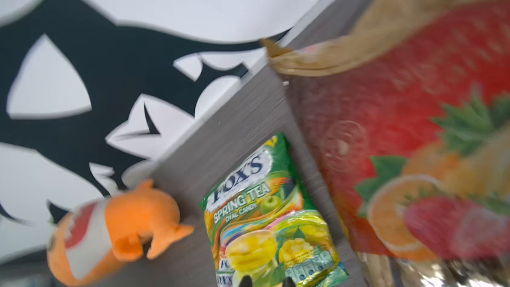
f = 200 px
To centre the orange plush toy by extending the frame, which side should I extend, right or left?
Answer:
left
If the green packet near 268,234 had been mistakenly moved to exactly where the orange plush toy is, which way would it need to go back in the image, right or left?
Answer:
right
